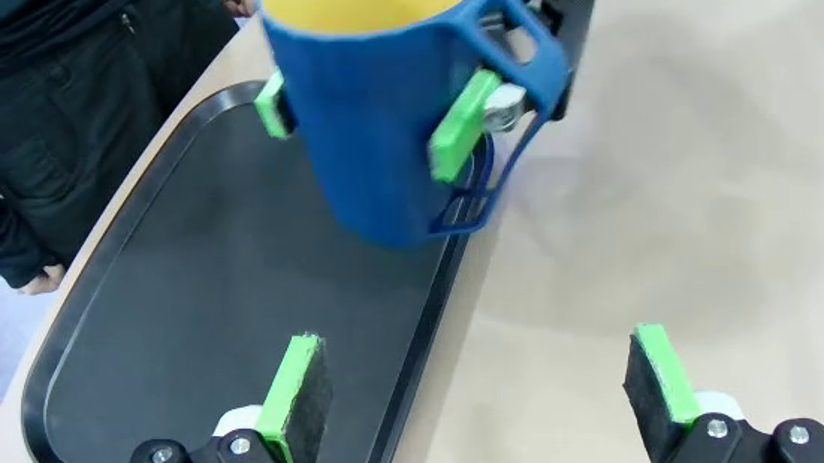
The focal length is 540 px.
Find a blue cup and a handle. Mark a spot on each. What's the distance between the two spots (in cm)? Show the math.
Blue cup: at (374, 14), depth: about 20.9 cm
Handle: at (543, 76), depth: about 17.8 cm
Difference across the image: about 7.2 cm
Depth difference = 20.9 - 17.8 = 3.1 cm
Straight-line distance = sqrt(difference across the image^2 + depth difference^2) = sqrt(7.2^2 + 3.1^2) = 7.8 cm
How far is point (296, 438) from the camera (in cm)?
10.7
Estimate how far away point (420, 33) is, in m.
0.15
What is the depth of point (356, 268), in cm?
31.8
